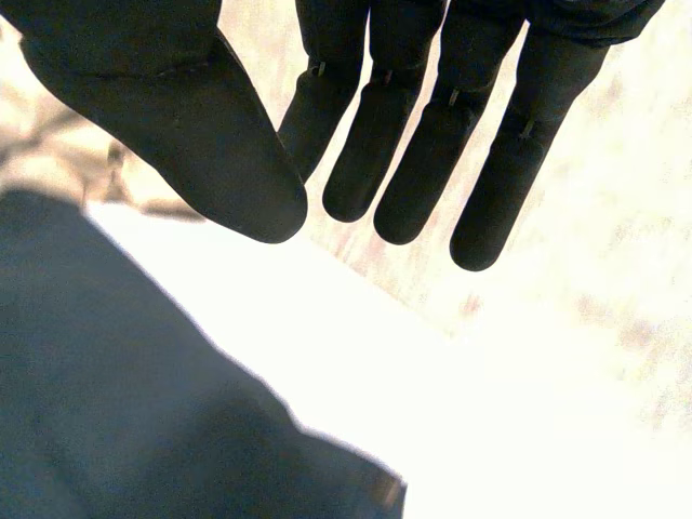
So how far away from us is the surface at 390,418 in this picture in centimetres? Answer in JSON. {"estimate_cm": 42}
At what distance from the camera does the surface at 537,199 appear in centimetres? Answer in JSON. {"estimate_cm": 56}
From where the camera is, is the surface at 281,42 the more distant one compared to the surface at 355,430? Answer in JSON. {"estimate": true}
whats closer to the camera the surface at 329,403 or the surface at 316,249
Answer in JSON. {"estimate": "surface at 329,403"}
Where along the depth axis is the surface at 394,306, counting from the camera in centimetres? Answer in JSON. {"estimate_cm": 66}
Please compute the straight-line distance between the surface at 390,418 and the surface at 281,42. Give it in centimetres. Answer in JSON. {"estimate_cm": 61}
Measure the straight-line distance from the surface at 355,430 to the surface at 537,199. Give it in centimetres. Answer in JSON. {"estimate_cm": 39}
